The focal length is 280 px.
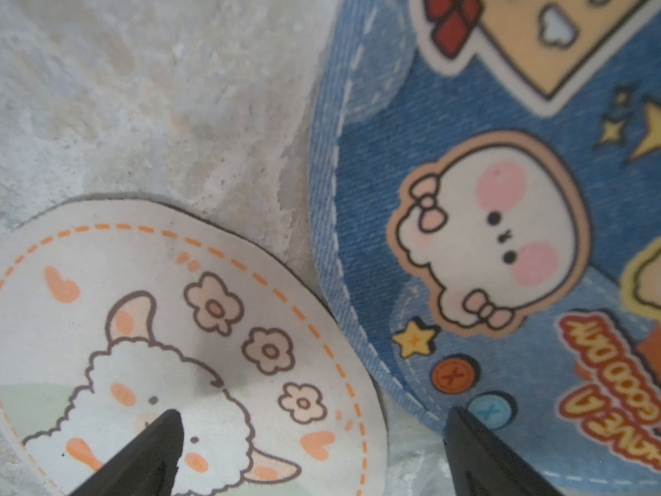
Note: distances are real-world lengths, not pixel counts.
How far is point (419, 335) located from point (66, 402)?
144 millimetres

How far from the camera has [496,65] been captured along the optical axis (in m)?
0.065

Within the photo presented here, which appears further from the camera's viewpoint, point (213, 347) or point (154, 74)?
point (213, 347)

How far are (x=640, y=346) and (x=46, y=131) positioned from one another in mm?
178

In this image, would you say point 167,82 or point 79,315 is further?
point 79,315

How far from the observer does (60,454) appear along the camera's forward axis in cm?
11.8

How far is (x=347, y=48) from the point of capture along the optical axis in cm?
6.7

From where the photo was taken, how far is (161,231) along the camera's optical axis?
0.084 meters

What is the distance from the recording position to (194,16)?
0.224ft

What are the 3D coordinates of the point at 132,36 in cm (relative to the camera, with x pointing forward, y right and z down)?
(7.1, -5.1, -5.1)

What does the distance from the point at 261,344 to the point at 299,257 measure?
0.105 ft

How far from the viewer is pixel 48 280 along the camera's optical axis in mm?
93

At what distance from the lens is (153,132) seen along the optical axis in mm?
77

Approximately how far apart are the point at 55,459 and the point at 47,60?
0.157 meters

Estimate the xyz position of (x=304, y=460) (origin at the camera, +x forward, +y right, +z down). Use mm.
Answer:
(103, -10, 76)

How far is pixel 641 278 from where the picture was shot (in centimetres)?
7.3

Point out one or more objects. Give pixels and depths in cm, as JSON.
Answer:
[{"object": "sheep coaster", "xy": [143, 321], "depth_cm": 9.3}, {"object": "blue denim-print coaster", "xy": [529, 215], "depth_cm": 7.3}]

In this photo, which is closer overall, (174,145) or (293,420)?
(174,145)
